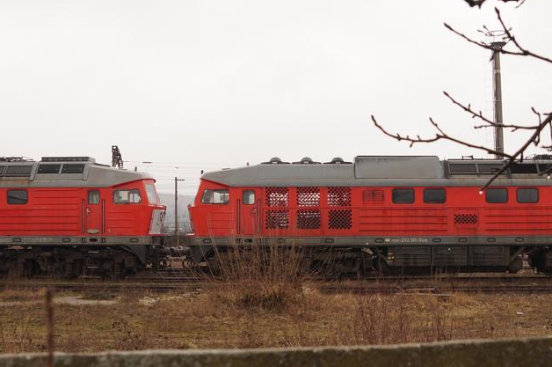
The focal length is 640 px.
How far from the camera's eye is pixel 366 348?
1.69 m

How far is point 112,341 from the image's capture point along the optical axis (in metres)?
8.72

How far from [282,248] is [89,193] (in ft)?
26.9

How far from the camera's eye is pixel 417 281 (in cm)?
1739

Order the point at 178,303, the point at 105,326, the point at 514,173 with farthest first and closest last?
the point at 514,173
the point at 178,303
the point at 105,326

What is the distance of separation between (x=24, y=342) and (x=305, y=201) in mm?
11644

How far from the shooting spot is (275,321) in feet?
36.3

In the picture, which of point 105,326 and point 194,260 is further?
point 194,260

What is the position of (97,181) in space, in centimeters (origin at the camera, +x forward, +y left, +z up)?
(2054, 573, 6)

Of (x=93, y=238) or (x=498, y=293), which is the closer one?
(x=498, y=293)

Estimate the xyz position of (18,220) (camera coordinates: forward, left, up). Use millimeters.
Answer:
(20296, 8125, -1167)

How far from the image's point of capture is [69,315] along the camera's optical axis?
485 inches

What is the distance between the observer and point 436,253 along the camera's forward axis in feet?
62.3

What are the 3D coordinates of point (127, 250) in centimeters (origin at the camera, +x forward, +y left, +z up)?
(2088, 485, -218)

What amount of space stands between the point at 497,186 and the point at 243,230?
7730 mm

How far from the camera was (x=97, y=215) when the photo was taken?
806 inches

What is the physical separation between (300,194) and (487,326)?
9641mm

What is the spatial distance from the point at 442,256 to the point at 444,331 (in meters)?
11.2

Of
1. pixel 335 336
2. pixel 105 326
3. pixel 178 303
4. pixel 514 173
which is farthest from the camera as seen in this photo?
pixel 514 173

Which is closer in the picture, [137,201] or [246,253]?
[246,253]

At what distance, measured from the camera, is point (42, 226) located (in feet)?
66.5

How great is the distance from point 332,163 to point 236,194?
10.0ft

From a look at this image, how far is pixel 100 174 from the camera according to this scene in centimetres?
2061
